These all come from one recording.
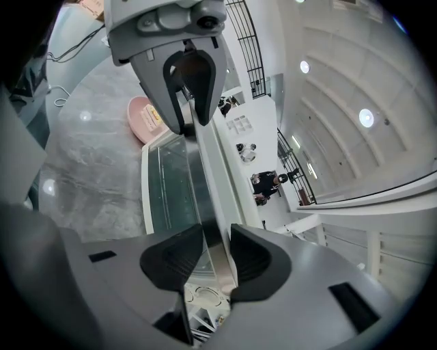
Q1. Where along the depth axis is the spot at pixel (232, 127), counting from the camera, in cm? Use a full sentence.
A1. From the look of it, the spot at pixel (232, 127) is 399 centimeters from the camera.

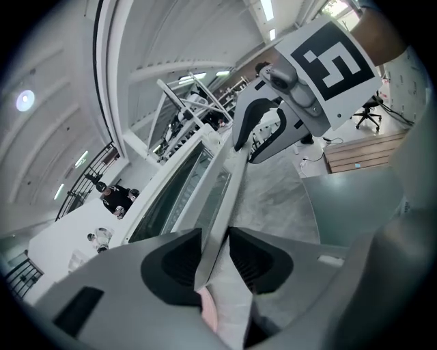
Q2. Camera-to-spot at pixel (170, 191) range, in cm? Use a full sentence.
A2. In camera coordinates, the spot at pixel (170, 191) has a depth of 23 centimeters.

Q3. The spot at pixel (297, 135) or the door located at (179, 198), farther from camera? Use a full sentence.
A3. Out of the spot at pixel (297, 135) and the door located at (179, 198), the one further from the camera is the door located at (179, 198).

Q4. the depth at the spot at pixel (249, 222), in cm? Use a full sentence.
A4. The distance between the camera and the spot at pixel (249, 222) comes out to 29 centimeters.

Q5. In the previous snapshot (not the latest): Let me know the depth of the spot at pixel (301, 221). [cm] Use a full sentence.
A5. The depth at the spot at pixel (301, 221) is 183 centimeters.

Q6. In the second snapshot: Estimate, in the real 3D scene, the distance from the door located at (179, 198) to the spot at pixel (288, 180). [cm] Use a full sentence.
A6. Measured in 3D, the distance from the door located at (179, 198) to the spot at pixel (288, 180) is 32 centimeters.

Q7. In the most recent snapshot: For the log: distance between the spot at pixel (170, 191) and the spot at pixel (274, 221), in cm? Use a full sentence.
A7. Measured in 3D, the distance from the spot at pixel (170, 191) to the spot at pixel (274, 221) is 27 centimeters.

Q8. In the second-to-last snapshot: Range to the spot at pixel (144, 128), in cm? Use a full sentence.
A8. From where the picture was taken, the spot at pixel (144, 128) is about 32 centimeters away.

